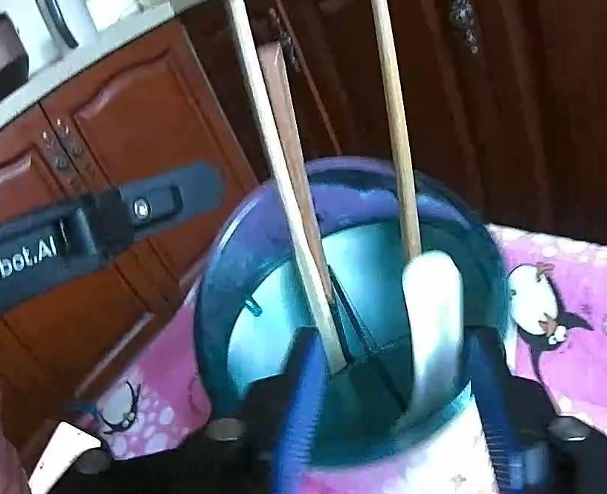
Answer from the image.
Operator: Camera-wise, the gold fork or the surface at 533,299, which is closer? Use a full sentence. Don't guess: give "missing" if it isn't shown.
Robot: missing
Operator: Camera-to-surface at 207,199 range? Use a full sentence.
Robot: Relative to the camera, the surface at 207,199 sits at a depth of 157 millimetres.
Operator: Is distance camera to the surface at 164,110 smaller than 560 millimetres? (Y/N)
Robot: N.
